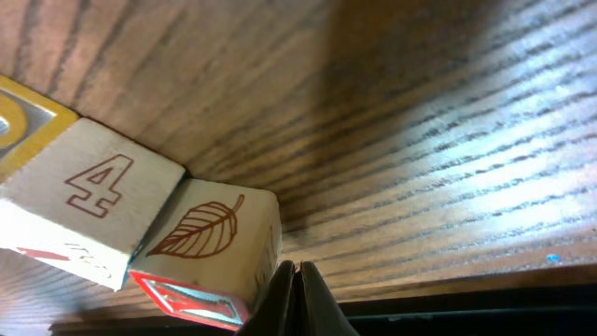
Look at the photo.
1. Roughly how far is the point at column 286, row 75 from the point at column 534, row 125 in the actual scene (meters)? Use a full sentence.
The direct distance between the point at column 286, row 75 and the point at column 534, row 125 works out to 0.048 m.
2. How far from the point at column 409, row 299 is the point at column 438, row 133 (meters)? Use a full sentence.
The real-world distance between the point at column 438, row 133 and the point at column 409, row 299 is approximately 0.079 m.
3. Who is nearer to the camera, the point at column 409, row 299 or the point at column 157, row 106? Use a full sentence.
Of the point at column 409, row 299 and the point at column 157, row 106, the camera is closer to the point at column 157, row 106.
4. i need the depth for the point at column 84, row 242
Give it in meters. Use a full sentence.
From the viewpoint of this photo, the point at column 84, row 242 is 0.072 m away.
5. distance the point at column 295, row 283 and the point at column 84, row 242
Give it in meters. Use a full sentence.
The point at column 295, row 283 and the point at column 84, row 242 are 0.053 m apart.
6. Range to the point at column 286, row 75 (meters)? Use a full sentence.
The camera is separated from the point at column 286, row 75 by 0.061 m.
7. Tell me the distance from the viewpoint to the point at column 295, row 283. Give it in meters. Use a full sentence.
In this image, the depth of the point at column 295, row 283 is roughly 0.080 m.
